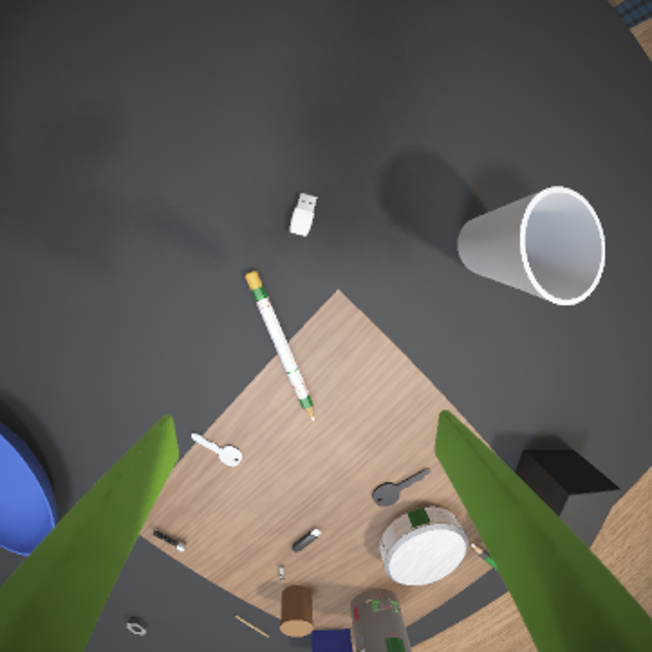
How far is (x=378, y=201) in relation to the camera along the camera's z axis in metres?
0.269

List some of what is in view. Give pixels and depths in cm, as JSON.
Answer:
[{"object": "can", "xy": [423, 546], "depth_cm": 28.8}, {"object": "key", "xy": [224, 452], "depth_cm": 29.1}, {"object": "bolt", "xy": [170, 540], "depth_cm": 29.9}, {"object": "plug", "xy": [306, 540], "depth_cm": 30.9}, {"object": "USB stick", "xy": [304, 215], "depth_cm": 25.8}, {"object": "cup", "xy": [549, 246], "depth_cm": 22.6}]

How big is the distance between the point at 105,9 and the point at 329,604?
660 millimetres

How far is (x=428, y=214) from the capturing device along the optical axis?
273mm

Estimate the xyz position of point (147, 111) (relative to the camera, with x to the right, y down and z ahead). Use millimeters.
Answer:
(-137, -177, 241)

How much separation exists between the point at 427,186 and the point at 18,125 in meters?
0.367

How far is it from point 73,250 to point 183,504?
250mm

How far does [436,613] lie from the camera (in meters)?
0.357

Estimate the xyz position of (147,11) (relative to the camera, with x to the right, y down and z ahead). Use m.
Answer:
(-0.147, -0.286, 0.221)

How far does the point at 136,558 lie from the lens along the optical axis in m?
0.312

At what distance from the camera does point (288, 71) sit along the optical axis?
245 mm

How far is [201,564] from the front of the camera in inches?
12.45

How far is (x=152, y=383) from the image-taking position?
0.919 ft

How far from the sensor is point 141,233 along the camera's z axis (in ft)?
0.850

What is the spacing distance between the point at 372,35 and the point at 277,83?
0.304 feet
